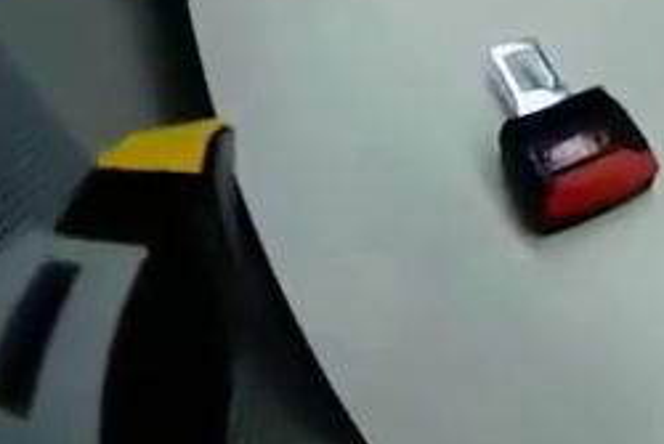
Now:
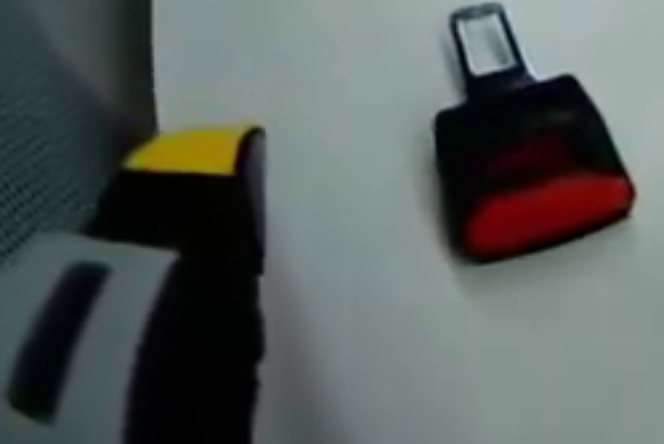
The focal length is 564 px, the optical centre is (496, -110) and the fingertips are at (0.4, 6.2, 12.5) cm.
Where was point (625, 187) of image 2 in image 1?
[652, 163]
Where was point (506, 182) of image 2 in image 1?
[564, 168]
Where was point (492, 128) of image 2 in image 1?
[550, 128]
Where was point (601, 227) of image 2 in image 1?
[634, 196]
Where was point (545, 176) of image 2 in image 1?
[596, 158]
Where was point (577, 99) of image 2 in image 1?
[608, 104]
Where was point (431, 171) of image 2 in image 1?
[496, 168]
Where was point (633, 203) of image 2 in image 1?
[656, 175]
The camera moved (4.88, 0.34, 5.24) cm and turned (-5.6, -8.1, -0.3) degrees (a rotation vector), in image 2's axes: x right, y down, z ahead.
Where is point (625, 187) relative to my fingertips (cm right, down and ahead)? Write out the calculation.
Match in image 1: (652, 163)
Lens distortion: too large to triangulate
Estimated depth ≈ 13.2 cm
Right of the camera ≈ 3.4 cm
Down from the camera ≈ 7.9 cm
From the fingertips = (right, down, depth) - fingertips = (3.4, 7.9, 13.2) - (0.4, 6.2, 12.5) = (3.0, 1.7, 0.7) cm
Would the fingertips close on that exact spot? maybe
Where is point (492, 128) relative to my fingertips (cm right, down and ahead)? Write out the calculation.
Match in image 1: (550, 128)
Lens distortion: large, but it has little effect on this depth
Without the rotation = (550, 128) rotated by (5.6, 8.1, 0.3) degrees = (628, 71)
Shift in x = 628 - 492 = 136 px
Pixels from centre = 628 - 496 = 132 px
Depth = (focal length · move right - pixels from centre · move ahead) / shift = (564 · 4.88 - 132 · 5.24) / 136 = (2752.32 - 691.68) / 136 = 2060.64 / 136 = 15.2 cm
Right of the camera ≈ -0.1 cm
Down from the camera ≈ 6.8 cm
From the fingertips = (right, down, depth) - fingertips = (-0.1, 6.8, 15.2) - (0.4, 6.2, 12.5) = (-0.5, 0.6, 2.7) cm
Would the fingertips close on that exact spot? no
